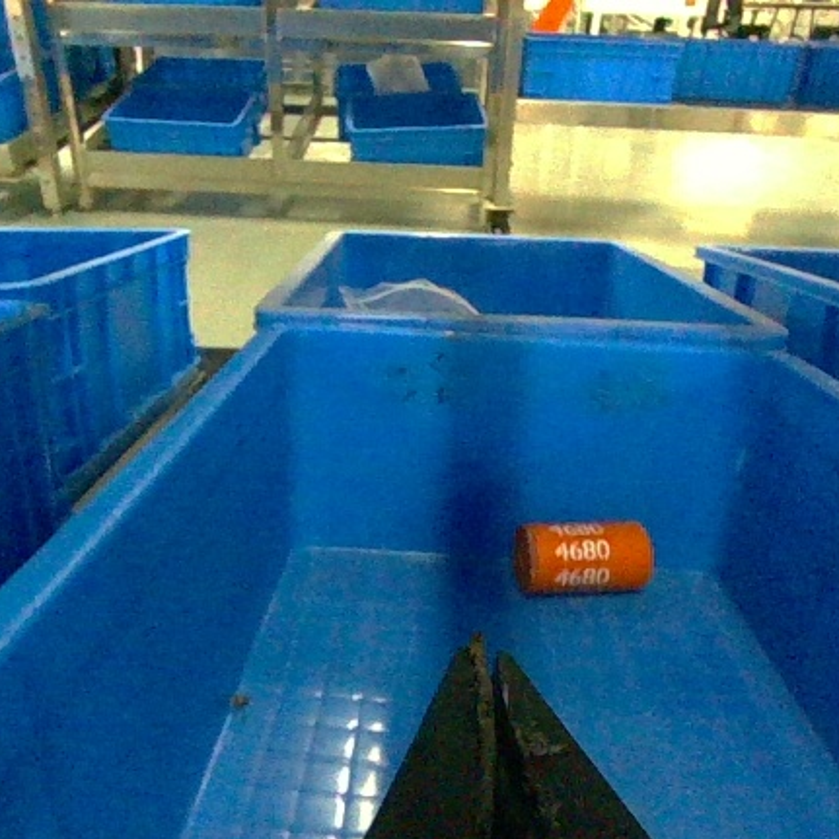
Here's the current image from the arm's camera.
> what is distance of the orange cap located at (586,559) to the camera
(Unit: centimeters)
Roughly 48.3 cm
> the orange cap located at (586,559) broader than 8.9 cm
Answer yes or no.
No
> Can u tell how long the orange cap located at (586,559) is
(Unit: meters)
Roughly 0.086 m
